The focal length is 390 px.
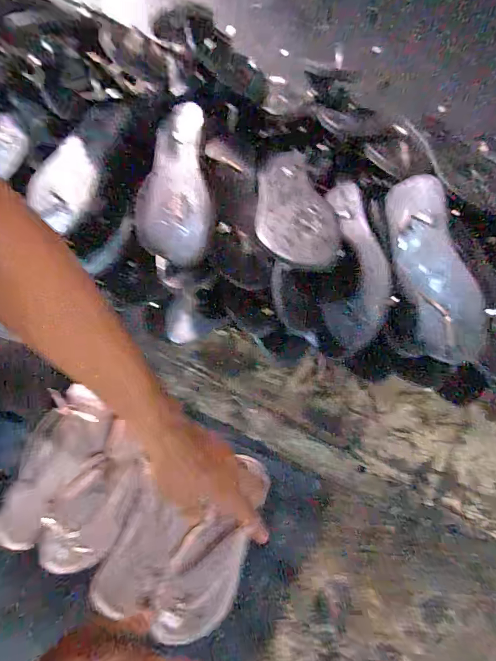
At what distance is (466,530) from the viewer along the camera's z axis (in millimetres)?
540

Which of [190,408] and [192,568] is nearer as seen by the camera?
[192,568]

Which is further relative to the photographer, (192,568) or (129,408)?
(129,408)

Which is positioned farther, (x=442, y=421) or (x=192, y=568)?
(x=442, y=421)

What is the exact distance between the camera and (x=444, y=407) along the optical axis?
58.2 cm

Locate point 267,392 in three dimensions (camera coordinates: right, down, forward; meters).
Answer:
(0.030, 0.094, 0.594)

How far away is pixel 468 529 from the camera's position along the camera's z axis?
539 mm

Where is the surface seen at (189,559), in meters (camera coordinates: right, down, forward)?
(-0.076, 0.300, 0.511)

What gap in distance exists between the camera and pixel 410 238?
0.48 m

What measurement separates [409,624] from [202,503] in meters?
0.31

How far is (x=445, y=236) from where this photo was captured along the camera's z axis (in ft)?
1.54

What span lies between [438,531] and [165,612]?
37.7 cm

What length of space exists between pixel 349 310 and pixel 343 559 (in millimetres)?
340

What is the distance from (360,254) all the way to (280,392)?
23.4 cm

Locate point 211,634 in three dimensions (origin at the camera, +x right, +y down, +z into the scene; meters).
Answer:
(-0.047, 0.385, 0.495)

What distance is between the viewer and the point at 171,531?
1.727 ft

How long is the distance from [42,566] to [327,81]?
79.0cm

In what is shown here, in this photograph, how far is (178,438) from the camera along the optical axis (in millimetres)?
582

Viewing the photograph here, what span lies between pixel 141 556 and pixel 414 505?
37.7cm

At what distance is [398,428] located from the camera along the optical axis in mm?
573

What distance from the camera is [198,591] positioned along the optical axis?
0.49 metres
